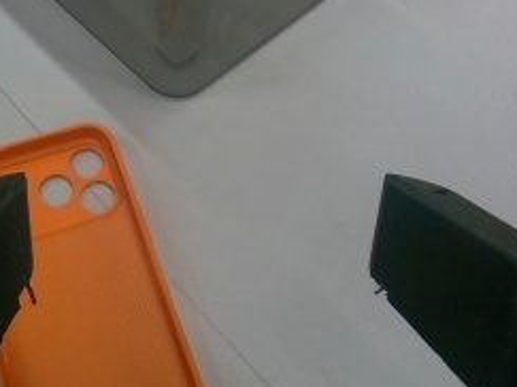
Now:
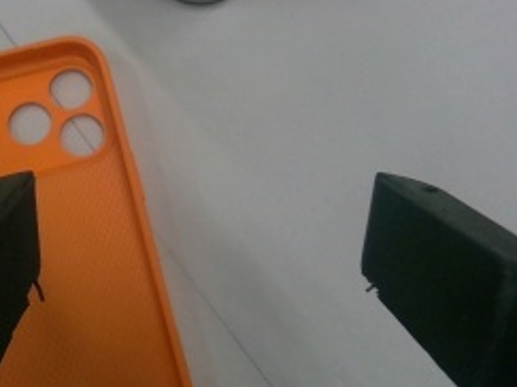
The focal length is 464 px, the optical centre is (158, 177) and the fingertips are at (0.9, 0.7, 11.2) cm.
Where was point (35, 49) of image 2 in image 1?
[58, 134]
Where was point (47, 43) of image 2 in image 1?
[68, 129]
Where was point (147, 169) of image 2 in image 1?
[151, 220]
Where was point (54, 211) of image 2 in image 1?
[78, 256]
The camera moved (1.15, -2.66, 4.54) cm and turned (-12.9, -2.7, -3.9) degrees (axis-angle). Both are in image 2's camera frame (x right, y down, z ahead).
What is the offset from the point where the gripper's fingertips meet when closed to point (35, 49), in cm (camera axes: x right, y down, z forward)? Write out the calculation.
Match in image 1: (58, 134)
Lens distortion: small
Without the rotation = (58, 134) rotated by (12.9, 2.7, 3.9) degrees = (83, 19)
Shift in x = 83 − 35 = 48 px
Pixels from centre = 83 − 158 = -75 px
Depth = (focal length × move right − pixels from centre × move ahead) ÷ shift = (464 × 1.15 − (-75) × 4.54) ÷ 48 = (533.6 − (-340.5)) ÷ 48 = 874.1 ÷ 48 = 18.2 cm
Right of the camera = (x − centre x) × depth ÷ focal length = (35 − 158) × 18.2 ÷ 464 = -4.8 cm
Down from the camera = (y − centre y) × depth ÷ focal length = (49 − 177) × 18.2 ÷ 464 = -5.0 cm
Offset = (right, down, depth) − fingertips = (-4.8, -5.0, 18.2) − (0.9, 0.7, 11.2) = (-5.7, -5.7, 7.0) cm
Is that point where the fingertips would close? no
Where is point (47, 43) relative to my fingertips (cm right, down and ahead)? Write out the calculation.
Match in image 1: (68, 129)
Lens distortion: small
Without the rotation = (68, 129) rotated by (12.9, 2.7, 3.9) degrees = (94, 14)
Shift in x = 94 − 47 = 47 px
Pixels from centre = 94 − 158 = -64 px
Depth = (focal length × move right − pixels from centre × move ahead) ÷ shift = (464 × 1.15 − (-64) × 4.54) ÷ 47 = (533.6 − (-290.56)) ÷ 47 = 824.16 ÷ 47 = 17.5 cm
Right of the camera = (x − centre x) × depth ÷ focal length = (47 − 158) × 17.5 ÷ 464 = -4.2 cm
Down from the camera = (y − centre y) × depth ÷ focal length = (43 − 177) × 17.5 ÷ 464 = -5.1 cm
Offset = (right, down, depth) − fingertips = (-4.2, -5.1, 17.5) − (0.9, 0.7, 11.2) = (-5.1, -5.8, 6.3) cm
Is that point where the fingertips would close? no
